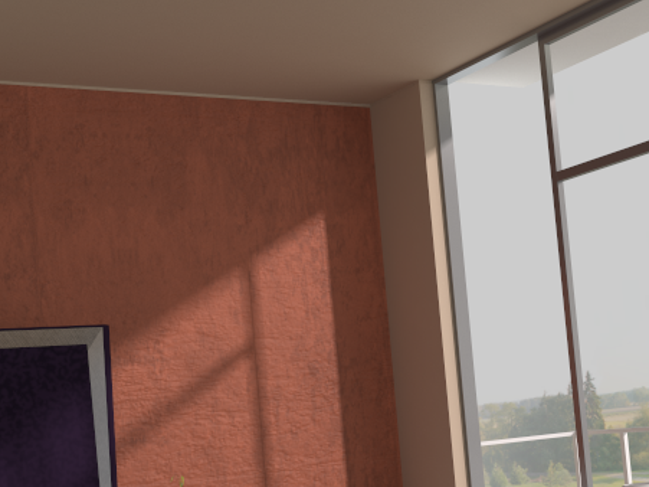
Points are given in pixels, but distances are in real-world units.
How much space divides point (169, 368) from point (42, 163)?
1.25 meters

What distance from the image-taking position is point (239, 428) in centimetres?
710

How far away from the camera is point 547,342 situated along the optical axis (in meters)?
23.6

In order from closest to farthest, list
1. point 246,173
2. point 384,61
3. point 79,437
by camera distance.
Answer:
point 79,437 < point 384,61 < point 246,173

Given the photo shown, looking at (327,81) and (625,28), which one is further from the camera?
(327,81)

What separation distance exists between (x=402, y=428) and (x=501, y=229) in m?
16.9

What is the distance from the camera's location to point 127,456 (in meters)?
6.79

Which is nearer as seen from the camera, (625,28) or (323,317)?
(625,28)

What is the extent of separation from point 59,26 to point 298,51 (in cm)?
121

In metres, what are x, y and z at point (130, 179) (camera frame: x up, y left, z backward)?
(0.34, 1.03, -7.05)

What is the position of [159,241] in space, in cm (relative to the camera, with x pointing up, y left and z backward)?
(1, 88, -707)

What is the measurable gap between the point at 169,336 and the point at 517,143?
58.9 feet

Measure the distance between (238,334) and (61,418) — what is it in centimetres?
125

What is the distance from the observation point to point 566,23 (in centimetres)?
631

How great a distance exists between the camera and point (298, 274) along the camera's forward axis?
24.3 ft

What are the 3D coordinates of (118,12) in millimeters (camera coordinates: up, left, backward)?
(1017, 897, -5868)

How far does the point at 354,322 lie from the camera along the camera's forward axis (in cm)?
753

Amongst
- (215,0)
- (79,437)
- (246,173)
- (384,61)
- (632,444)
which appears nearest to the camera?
(215,0)

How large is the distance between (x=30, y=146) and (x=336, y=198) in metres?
1.76

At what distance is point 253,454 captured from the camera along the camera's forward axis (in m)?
7.11

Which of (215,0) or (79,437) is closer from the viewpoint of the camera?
(215,0)

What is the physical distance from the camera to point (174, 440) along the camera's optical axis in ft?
22.7

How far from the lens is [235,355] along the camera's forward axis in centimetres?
716
